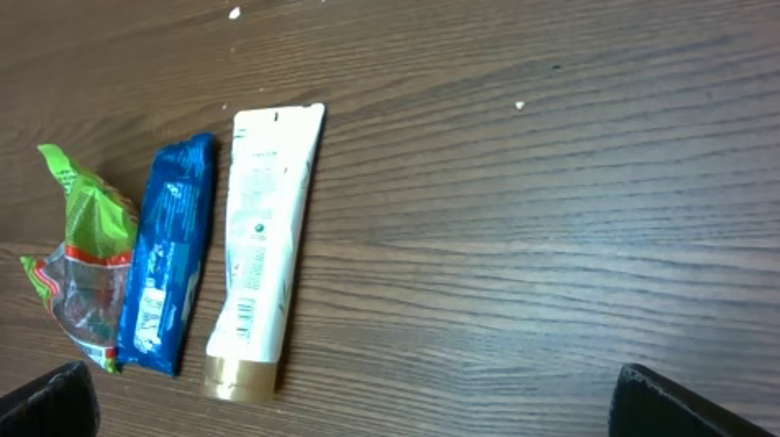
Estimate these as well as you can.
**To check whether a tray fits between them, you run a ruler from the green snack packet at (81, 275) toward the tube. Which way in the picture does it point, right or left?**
right

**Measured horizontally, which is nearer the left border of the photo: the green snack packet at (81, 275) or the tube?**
the green snack packet

